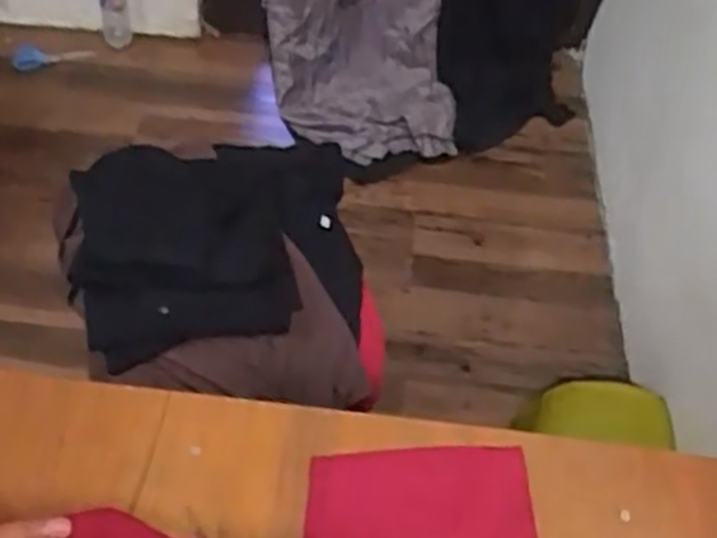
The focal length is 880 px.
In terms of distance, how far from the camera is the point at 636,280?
1.874 meters

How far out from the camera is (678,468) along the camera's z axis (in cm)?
74.3

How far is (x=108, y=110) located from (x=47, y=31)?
0.257 metres

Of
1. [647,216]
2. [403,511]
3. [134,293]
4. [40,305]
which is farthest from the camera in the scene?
[647,216]

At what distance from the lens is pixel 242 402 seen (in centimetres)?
74.2

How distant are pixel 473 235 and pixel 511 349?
0.908 feet

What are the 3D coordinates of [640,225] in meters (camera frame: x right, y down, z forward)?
(0.555, -0.088, 1.874)

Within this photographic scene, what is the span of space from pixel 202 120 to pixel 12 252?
0.548 meters

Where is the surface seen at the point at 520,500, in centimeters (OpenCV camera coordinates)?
(12.1, 17.7, 70.4)

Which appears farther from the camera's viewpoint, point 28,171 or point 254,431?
point 28,171

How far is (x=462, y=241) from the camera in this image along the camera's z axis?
1874 millimetres

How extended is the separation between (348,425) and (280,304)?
0.291 meters

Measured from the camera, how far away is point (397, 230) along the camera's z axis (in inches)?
73.04

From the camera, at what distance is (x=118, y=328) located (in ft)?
3.327

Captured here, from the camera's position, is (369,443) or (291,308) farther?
(291,308)

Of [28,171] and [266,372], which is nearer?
[266,372]

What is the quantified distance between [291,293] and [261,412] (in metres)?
0.296

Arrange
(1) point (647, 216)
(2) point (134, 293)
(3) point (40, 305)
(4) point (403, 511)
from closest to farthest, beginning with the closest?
(4) point (403, 511) → (2) point (134, 293) → (3) point (40, 305) → (1) point (647, 216)

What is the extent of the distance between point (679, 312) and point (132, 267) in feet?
3.986

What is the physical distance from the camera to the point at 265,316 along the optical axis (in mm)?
1005

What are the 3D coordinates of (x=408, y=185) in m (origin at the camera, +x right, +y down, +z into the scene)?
(0.103, -0.181, 1.929)

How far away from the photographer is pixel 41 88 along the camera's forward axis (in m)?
1.967

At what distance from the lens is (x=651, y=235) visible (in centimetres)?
186.5
